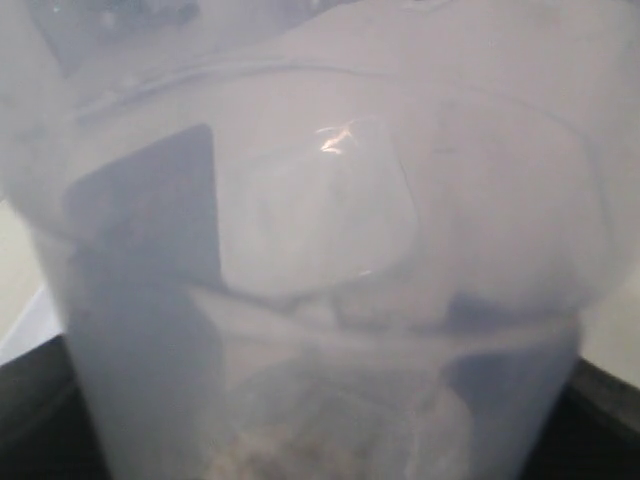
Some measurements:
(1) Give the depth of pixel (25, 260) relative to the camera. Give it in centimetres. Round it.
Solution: 40 centimetres
